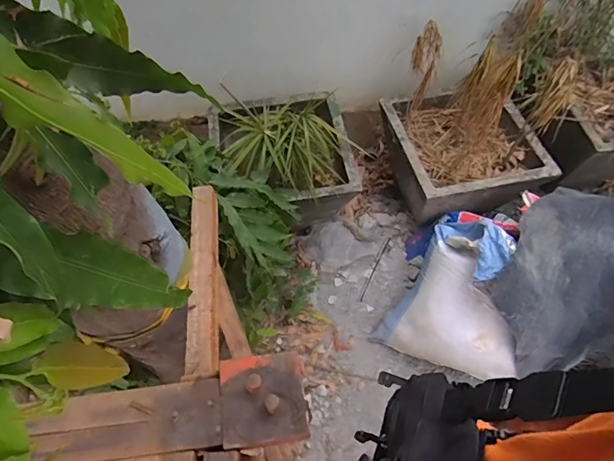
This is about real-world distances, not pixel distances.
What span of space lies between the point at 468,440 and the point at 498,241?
86.8 centimetres

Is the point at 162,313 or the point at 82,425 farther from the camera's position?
the point at 162,313

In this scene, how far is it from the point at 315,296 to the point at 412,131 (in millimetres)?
675

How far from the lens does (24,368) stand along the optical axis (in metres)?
0.212

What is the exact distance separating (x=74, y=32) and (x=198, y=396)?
0.436 metres

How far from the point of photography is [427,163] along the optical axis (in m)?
1.444

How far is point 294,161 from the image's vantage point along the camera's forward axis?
1.228m

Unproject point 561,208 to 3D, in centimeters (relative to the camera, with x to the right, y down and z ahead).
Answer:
(72.7, -6.3, 123.6)

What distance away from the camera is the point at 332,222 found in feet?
5.144

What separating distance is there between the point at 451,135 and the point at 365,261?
0.535 metres

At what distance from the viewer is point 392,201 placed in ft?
5.704

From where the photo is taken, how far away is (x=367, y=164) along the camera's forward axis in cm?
172.5

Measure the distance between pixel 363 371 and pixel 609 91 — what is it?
1.279m

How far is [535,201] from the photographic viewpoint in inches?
49.82

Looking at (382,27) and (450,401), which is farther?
(382,27)

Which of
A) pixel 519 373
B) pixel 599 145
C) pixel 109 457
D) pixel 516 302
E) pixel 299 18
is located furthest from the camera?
pixel 299 18

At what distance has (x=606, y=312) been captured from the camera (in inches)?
48.33

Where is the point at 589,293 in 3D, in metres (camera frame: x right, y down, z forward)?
(0.814, 0.181, 1.252)

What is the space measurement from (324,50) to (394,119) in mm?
474

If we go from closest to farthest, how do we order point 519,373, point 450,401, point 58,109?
point 58,109
point 450,401
point 519,373

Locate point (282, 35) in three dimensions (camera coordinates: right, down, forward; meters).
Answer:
(-0.103, -0.798, 1.739)

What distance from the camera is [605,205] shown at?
4.056 ft
